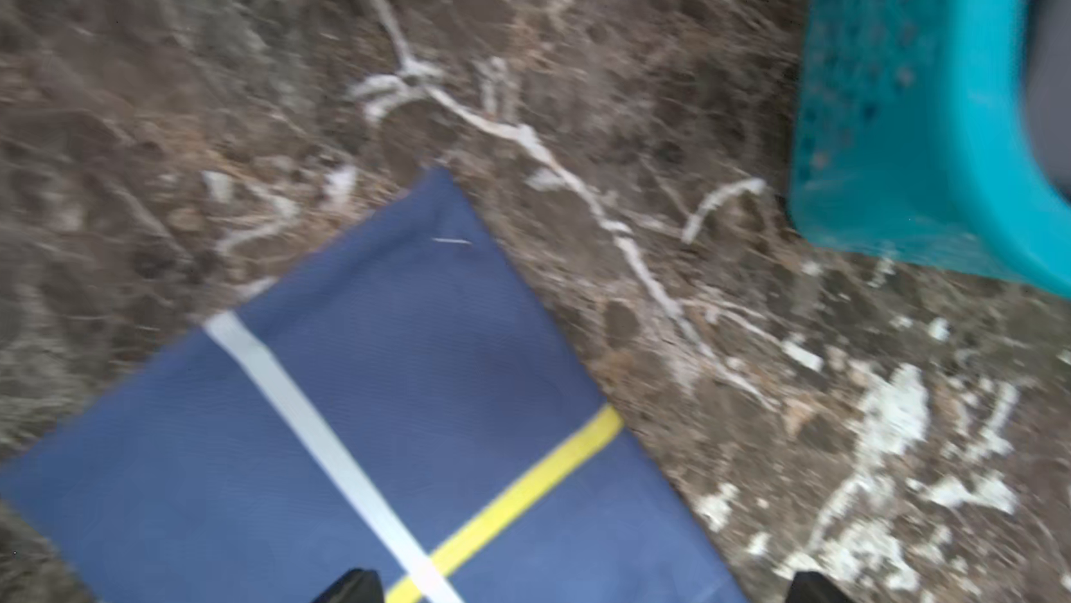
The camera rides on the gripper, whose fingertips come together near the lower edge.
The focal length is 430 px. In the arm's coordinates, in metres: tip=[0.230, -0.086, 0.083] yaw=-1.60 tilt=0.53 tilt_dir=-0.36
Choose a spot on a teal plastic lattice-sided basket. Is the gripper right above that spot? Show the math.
Teal plastic lattice-sided basket: pixel (958, 200)
Where the gripper would land: (551, 495)
Offset right in the image ~ 0.065 m
Offset up in the image ~ 0.076 m
Image right, in the arm's axes = (cos(yaw), sin(yaw)) = (cos(-1.60), sin(-1.60)) = (-0.029, -1.000)
Image up, in the arm's axes = (-sin(yaw), cos(yaw)) = (1.000, -0.029)
Move = offset right * image right + offset up * image up = 0.065 * (-0.029, -1.000) + 0.076 * (1.000, -0.029) = (0.074, -0.067) m
New position = tip + move = (0.230, -0.086) + (0.074, -0.067) = (0.304, -0.153) m
Distance to move = sqrt(0.074**2 + (-0.067)**2) = 0.100 m
Lined up (within 0.02 m)? 0.100 >= 0.02, so no
